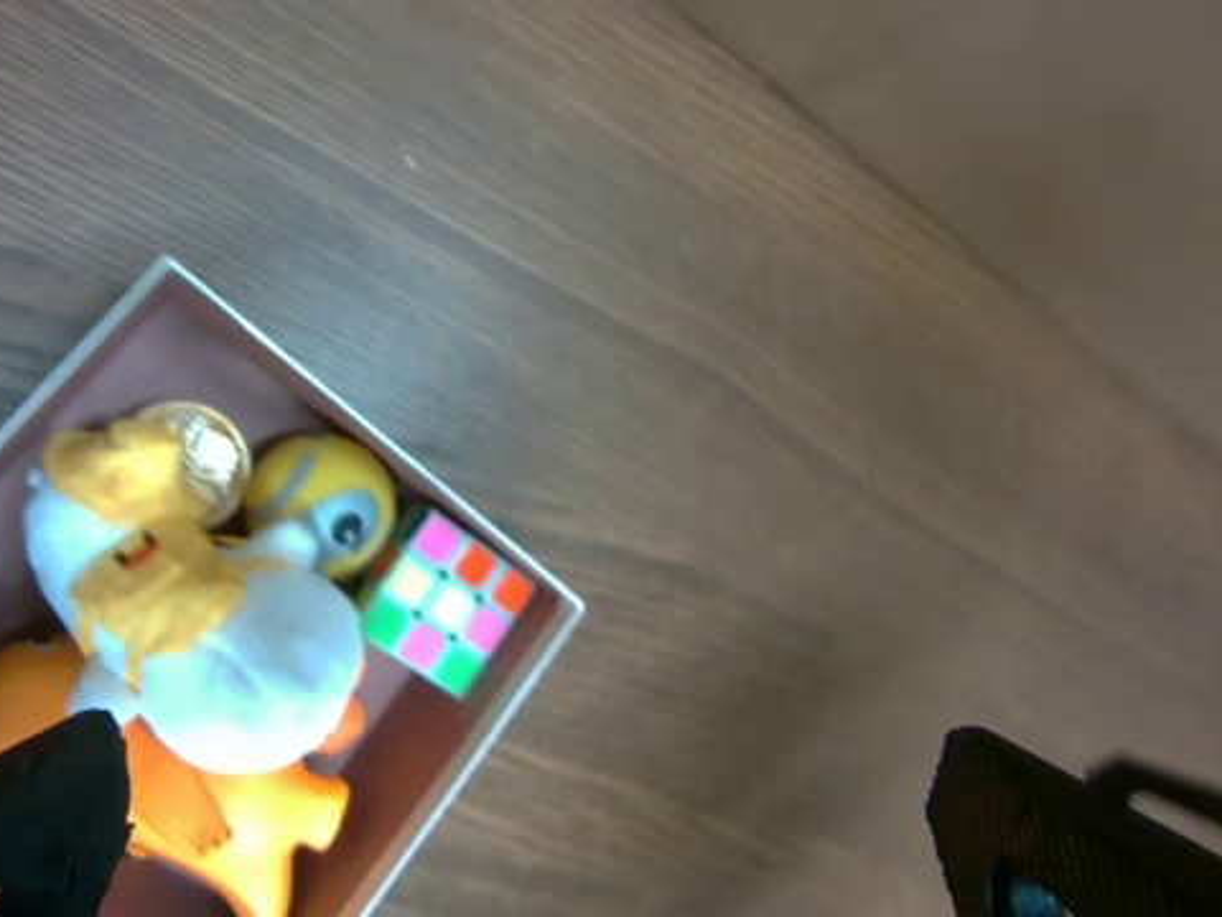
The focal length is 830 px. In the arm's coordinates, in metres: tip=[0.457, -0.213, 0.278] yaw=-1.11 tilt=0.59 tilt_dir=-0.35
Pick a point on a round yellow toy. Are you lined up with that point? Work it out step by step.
Round yellow toy: pixel (319, 485)
Spot straight below the gripper: (254, 513)
Offset right in the picture ≈ 0.022 m
Offset up in the picture ≈ 0.010 m
Picture right, in the arm's axes = (cos(yaw), sin(yaw)) = (cos(-1.11), sin(-1.11)) = (0.445, -0.896)
Picture up, in the arm's axes = (-sin(yaw), cos(yaw)) = (0.896, 0.445)
Move = offset right · picture right + offset up · picture up = 0.022 · (0.445, -0.896) + 0.010 · (0.896, 0.445) = (0.019, -0.015) m
Goal = tip + move = (0.457, -0.213) + (0.019, -0.015) = (0.476, -0.228) m
Length of the move = √(0.019² + (-0.015)²) = 0.024 m
Lined up (within 0.02 m)? 0.024 ≥ 0.02, so no
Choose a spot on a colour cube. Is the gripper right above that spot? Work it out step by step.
Colour cube: pixel (444, 597)
Spot straight below the gripper: (254, 513)
Offset right in the picture ≈ 0.070 m
Offset up in the picture ≈ -0.035 m
Picture right, in the arm's axes = (cos(yaw), sin(yaw)) = (cos(-1.11), sin(-1.11)) = (0.445, -0.896)
Picture up, in the arm's axes = (-sin(yaw), cos(yaw)) = (0.896, 0.445)
Move = offset right · picture right + offset up · picture up = 0.070 · (0.445, -0.896) + (-0.035) · (0.896, 0.445) = (0.000, -0.078) m
Goal = tip + move = (0.457, -0.213) + (0.000, -0.078) = (0.457, -0.291) m
Length of the move = √(0.000² + (-0.078)²) = 0.078 m
Lined up (within 0.02 m)? 0.078 ≥ 0.02, so no
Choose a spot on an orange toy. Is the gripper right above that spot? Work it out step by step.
Orange toy: pixel (222, 824)
Spot straight below the gripper: (254, 513)
Offset right in the picture ≈ -0.015 m
Offset up in the picture ≈ -0.106 m
Picture right, in the arm's axes = (cos(yaw), sin(yaw)) = (cos(-1.11), sin(-1.11)) = (0.445, -0.896)
Picture up, in the arm's axes = (-sin(yaw), cos(yaw)) = (0.896, 0.445)
Move = offset right · picture right + offset up · picture up = -0.015 · (0.445, -0.896) + (-0.106) · (0.896, 0.445) = (-0.102, -0.034) m
Goal = tip + move = (0.457, -0.213) + (-0.102, -0.034) = (0.355, -0.247) m
Length of the move = √((-0.102)² + (-0.034)²) = 0.108 m
Lined up (within 0.02 m)? 0.108 ≥ 0.02, so no
